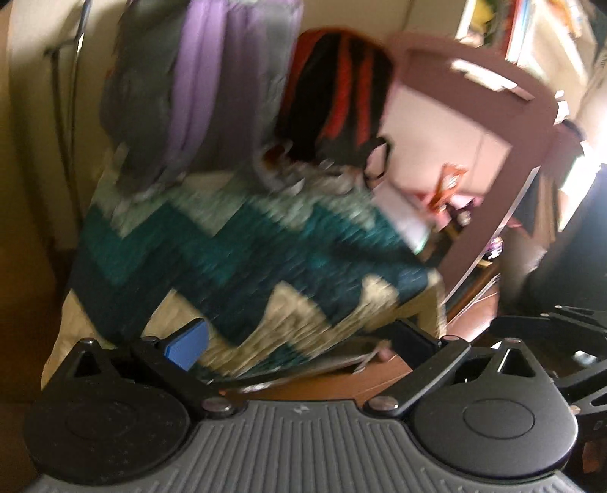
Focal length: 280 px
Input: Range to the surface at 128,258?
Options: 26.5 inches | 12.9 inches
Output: 12.9 inches
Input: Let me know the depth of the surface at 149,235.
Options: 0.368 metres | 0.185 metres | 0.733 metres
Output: 0.368 metres
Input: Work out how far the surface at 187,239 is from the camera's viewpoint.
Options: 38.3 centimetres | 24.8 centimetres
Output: 38.3 centimetres
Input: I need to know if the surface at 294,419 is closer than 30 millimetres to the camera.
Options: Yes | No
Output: No
